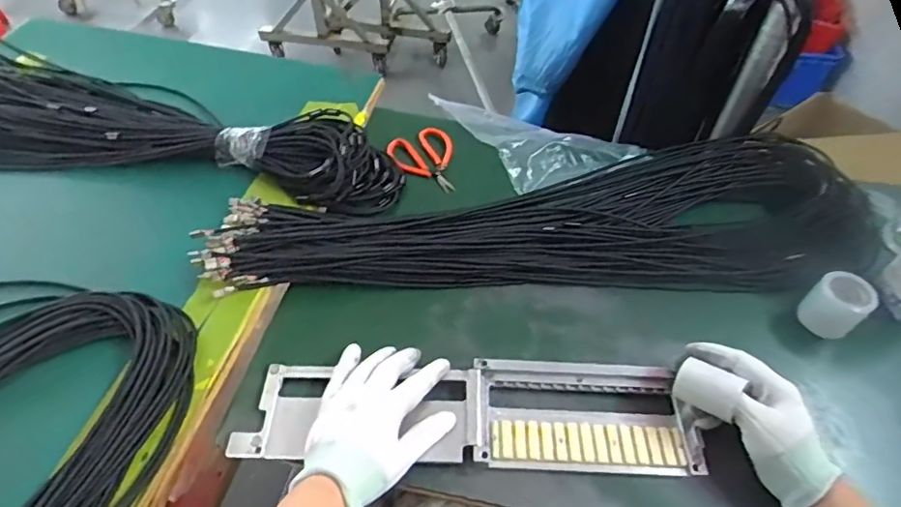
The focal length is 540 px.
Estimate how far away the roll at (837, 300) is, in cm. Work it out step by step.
Edges: (810, 332), (864, 279)
Actual span ≈ 8.0 cm
Span in pixels = √((864 - 810)² + (332 - 279)²) = 76 px
Distance = focal length × actual span / span in pixels = 540 × 8.0 / 76 = 56.8 cm
